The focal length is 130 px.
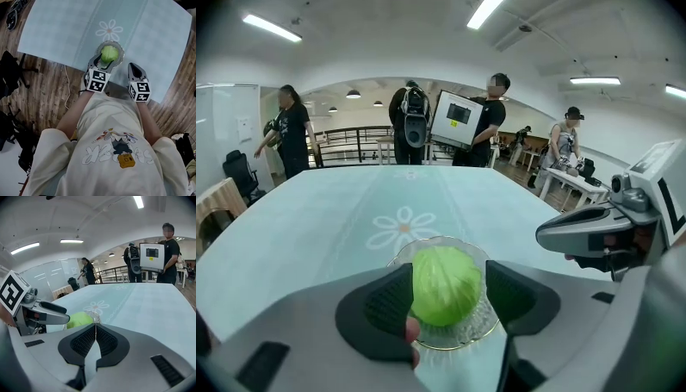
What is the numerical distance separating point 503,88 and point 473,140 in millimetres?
724

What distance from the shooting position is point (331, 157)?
2.875 metres

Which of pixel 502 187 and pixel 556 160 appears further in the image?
pixel 556 160

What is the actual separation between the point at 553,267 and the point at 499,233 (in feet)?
0.456

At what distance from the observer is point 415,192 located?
41.4cm

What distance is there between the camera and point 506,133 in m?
4.542

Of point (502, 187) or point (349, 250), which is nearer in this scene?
point (349, 250)

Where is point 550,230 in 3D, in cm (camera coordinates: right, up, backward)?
(11.7, -3.6, -10.9)

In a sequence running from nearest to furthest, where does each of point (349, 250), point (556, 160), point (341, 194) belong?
point (349, 250)
point (341, 194)
point (556, 160)

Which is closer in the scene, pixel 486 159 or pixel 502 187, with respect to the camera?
pixel 502 187

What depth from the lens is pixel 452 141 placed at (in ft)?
3.845

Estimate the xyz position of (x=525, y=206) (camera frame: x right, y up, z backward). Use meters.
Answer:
(0.282, -0.036, -0.386)

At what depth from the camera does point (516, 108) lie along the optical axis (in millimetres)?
3927

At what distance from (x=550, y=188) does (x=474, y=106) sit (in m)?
1.446

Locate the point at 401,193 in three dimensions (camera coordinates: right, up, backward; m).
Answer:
(-0.125, 0.009, -0.403)

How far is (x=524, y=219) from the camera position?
1.069ft

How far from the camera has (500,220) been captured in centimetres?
31.7

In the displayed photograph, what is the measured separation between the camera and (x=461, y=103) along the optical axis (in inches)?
40.43

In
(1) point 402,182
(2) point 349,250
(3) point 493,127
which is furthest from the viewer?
(3) point 493,127

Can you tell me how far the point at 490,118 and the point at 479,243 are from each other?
4.452 ft

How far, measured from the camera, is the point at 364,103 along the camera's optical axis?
3367 millimetres

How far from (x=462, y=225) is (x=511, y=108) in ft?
18.625

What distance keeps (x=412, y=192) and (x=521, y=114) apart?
5563mm
